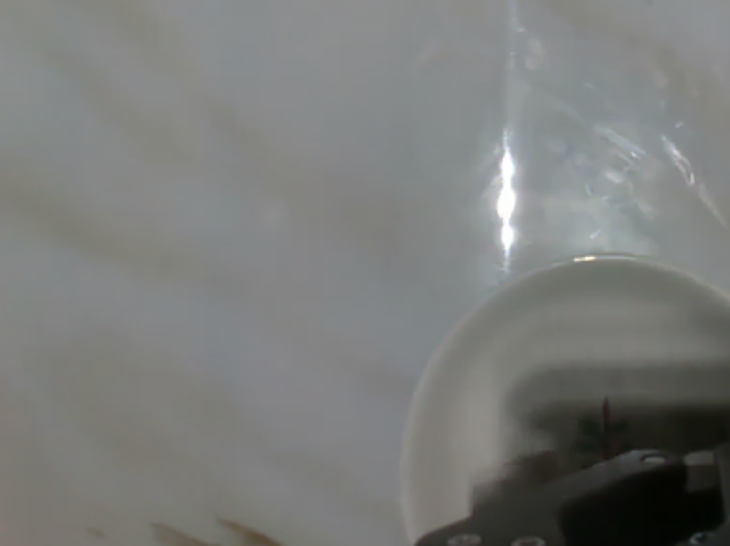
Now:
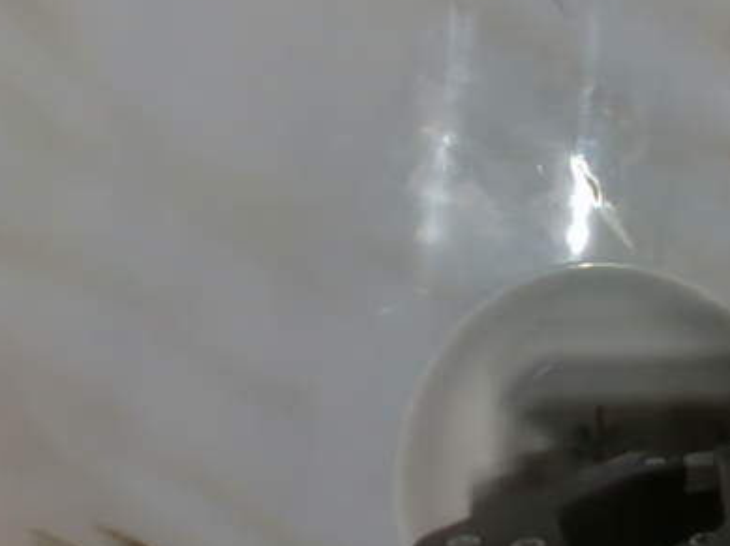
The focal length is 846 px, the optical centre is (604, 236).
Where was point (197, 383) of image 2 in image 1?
[304, 375]
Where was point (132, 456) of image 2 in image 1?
[243, 449]
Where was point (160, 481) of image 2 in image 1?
[271, 472]
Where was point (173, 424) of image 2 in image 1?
[282, 416]
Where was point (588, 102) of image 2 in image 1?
[673, 84]
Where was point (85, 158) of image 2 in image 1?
[185, 158]
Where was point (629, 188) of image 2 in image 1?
[717, 168]
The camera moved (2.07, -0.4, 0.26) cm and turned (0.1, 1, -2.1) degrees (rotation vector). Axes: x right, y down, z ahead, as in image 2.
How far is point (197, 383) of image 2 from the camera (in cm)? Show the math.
In image 1: (304, 375)
Lens distortion: small
Corrected for the turn = (304, 375) rotated by (-0.1, -1, 2.1) degrees = (282, 366)
Parallax in x = 282 - 197 = 85 px
Pixels from centre = 282 - 604 = -322 px
Depth = (focal length · move right - pixels from centre · move ahead) / parallax = (846 · 2.07 - (-322) · 0.26) / 85 = (1751.22 - (-83.72)) / 85 = 1834.94 / 85 = 21.6 cm
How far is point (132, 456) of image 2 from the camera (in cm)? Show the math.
In image 1: (243, 449)
Lens distortion: small
Corrected for the turn = (243, 449) rotated by (-0.1, -1, 2.1) degrees = (218, 438)
Parallax in x = 218 - 132 = 86 px
Pixels from centre = 218 - 604 = -386 px
Depth = (focal length · move right - pixels from centre · move ahead) / parallax = (846 · 2.07 - (-386) · 0.26) / 86 = (1751.22 - (-100.36)) / 86 = 1851.58 / 86 = 21.5 cm
